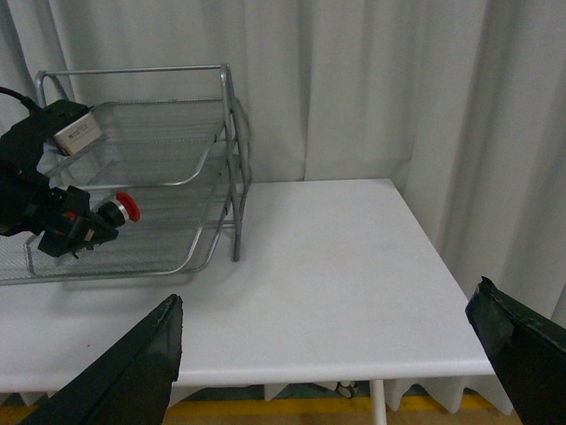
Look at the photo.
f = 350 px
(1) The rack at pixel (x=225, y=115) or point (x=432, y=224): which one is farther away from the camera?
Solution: Between the rack at pixel (x=225, y=115) and point (x=432, y=224), the greater distance from the camera belongs to point (x=432, y=224).
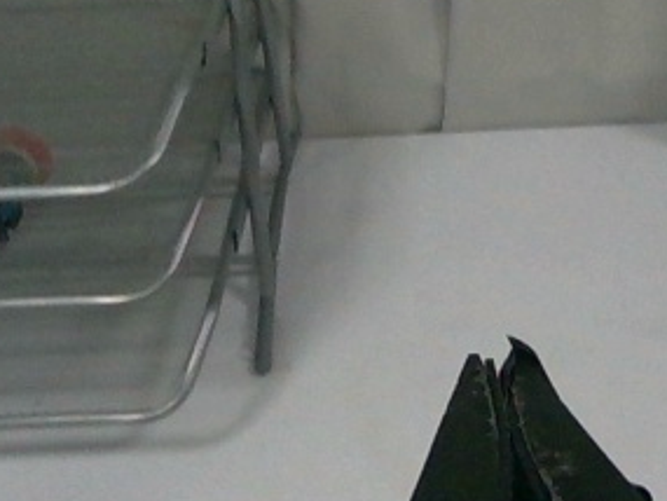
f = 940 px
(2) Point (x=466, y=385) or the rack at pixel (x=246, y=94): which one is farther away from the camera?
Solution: Between point (x=466, y=385) and the rack at pixel (x=246, y=94), the greater distance from the camera belongs to the rack at pixel (x=246, y=94).
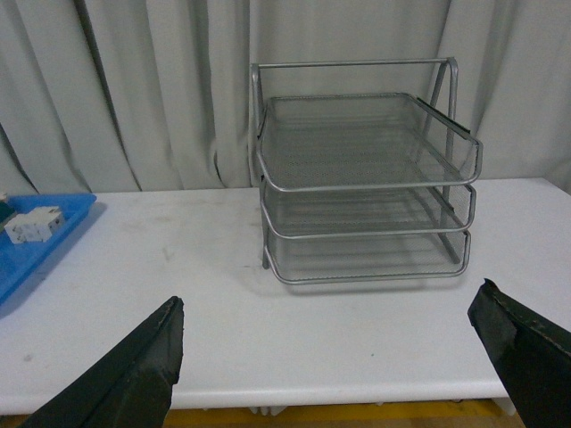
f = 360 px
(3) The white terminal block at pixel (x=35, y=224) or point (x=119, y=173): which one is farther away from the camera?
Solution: Between the white terminal block at pixel (x=35, y=224) and point (x=119, y=173), the greater distance from the camera belongs to point (x=119, y=173).
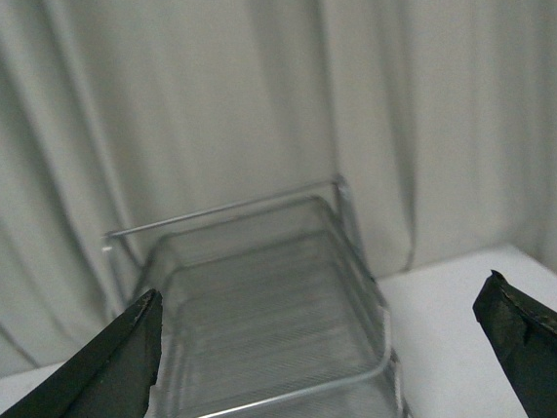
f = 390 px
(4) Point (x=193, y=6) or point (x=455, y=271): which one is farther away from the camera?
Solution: Between point (x=193, y=6) and point (x=455, y=271), the greater distance from the camera belongs to point (x=455, y=271).
